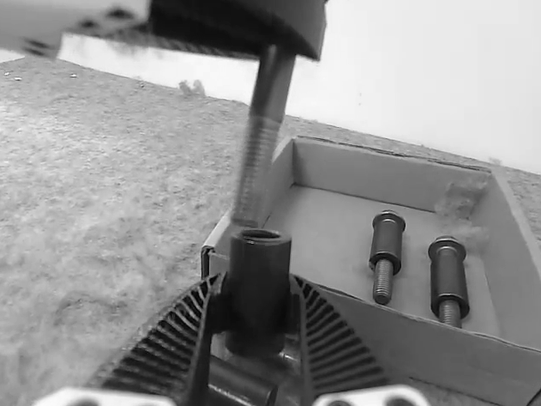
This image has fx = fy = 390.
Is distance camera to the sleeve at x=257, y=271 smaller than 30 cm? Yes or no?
yes
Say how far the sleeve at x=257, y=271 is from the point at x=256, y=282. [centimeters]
0.3 cm
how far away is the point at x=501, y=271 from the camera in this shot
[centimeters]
21.8 cm
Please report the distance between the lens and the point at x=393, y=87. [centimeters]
40.9 cm
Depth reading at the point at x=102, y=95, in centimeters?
50.0 cm
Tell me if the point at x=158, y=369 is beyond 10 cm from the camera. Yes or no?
no
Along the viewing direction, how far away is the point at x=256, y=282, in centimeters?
11.0 cm
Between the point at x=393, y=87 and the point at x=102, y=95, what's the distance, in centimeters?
35.6 cm
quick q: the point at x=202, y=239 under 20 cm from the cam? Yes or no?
no
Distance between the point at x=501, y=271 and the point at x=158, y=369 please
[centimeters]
20.7 cm
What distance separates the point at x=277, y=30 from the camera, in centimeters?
8.2 cm
